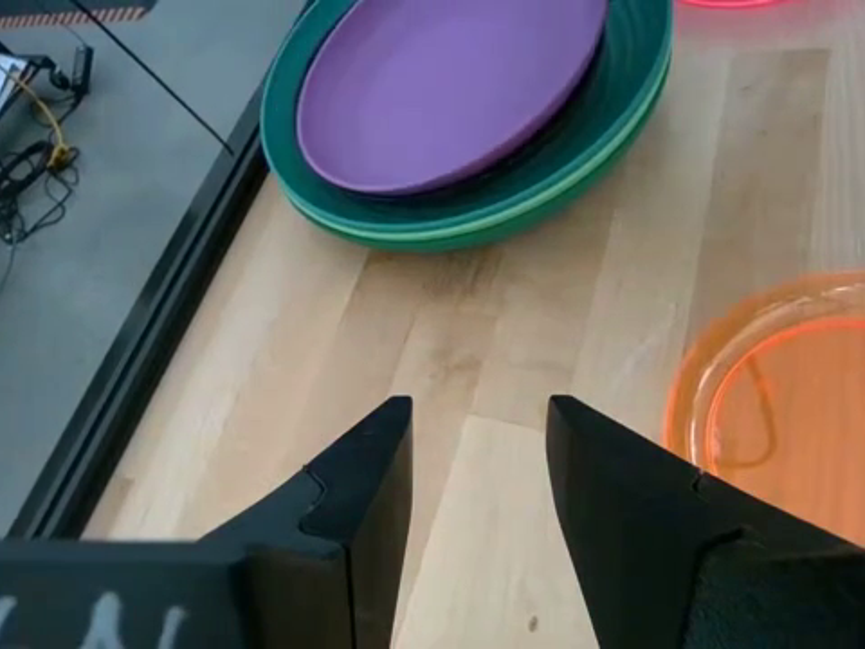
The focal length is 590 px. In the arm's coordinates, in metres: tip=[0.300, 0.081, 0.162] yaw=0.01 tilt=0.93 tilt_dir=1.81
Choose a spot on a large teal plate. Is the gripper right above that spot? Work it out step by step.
Large teal plate: at (536, 177)
Where the gripper would land: (571, 573)
Error right in the picture ≈ 0.011 m (measured in the arm's xy plane; from this camera angle, the point appears left of the landing spot)
Error up in the picture ≈ 0.178 m
Picture right, in the arm's axes = (cos(yaw), sin(yaw)) = (cos(0.01), sin(0.01)) = (1.000, 0.010)
Picture up, in the arm's axes = (-sin(yaw), cos(yaw)) = (-0.010, 1.000)
Move = error right · picture right + error up · picture up = 0.011 · (1.000, 0.010) + 0.178 · (-0.010, 1.000) = (0.009, 0.178) m
Target = tip + move = (0.300, 0.081) + (0.009, 0.178) = (0.309, 0.259) m
Length of the move = √(0.009² + 0.178²) = 0.178 m
Lined up (within 0.02 m)? 0.178 ≥ 0.02, so no
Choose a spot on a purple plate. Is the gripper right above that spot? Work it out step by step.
Purple plate: at (444, 74)
Where the gripper would land: (571, 573)
Error right in the picture ≈ -0.036 m
Error up in the picture ≈ 0.285 m
Picture right, in the arm's axes = (cos(yaw), sin(yaw)) = (cos(0.01), sin(0.01)) = (1.000, 0.010)
Picture up, in the arm's axes = (-sin(yaw), cos(yaw)) = (-0.010, 1.000)
Move = error right · picture right + error up · picture up = -0.036 · (1.000, 0.010) + 0.285 · (-0.010, 1.000) = (-0.039, 0.285) m
Target = tip + move = (0.300, 0.081) + (-0.039, 0.285) = (0.261, 0.366) m
Length of the move = √((-0.039)² + 0.285²) = 0.288 m
Lined up (within 0.02 m)? 0.288 ≥ 0.02, so no
